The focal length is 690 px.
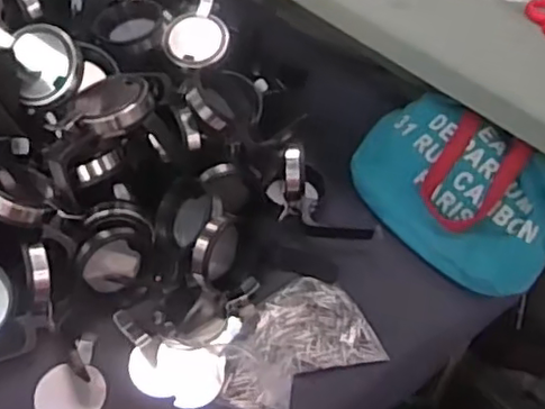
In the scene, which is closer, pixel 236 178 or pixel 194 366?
pixel 194 366

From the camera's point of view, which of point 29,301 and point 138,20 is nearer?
point 29,301

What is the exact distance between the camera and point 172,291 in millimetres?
622

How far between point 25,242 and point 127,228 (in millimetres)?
94

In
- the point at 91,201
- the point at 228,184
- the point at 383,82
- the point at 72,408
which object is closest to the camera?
the point at 72,408

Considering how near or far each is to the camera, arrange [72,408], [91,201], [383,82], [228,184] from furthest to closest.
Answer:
[383,82]
[228,184]
[91,201]
[72,408]

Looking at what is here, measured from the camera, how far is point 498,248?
2.101 ft

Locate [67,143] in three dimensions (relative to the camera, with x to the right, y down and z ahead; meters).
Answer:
(-0.168, -0.050, 0.566)

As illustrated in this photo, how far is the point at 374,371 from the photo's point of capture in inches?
23.99

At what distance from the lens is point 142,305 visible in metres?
0.60

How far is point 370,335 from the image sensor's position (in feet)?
1.99

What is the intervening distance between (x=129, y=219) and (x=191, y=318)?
0.348ft

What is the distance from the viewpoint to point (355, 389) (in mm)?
597

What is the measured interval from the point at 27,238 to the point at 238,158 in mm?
218

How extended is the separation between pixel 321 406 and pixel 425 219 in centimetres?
21.9

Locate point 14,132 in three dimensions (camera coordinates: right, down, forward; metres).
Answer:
(-0.226, -0.063, 0.600)

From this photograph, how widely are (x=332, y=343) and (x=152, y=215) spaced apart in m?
0.20

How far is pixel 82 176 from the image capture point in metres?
0.60

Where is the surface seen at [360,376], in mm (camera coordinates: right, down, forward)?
(76, 150, 600)

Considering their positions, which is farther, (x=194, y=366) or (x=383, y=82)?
(x=383, y=82)

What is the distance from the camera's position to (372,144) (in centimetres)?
72.8

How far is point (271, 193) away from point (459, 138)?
198 millimetres

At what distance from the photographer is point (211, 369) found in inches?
22.46
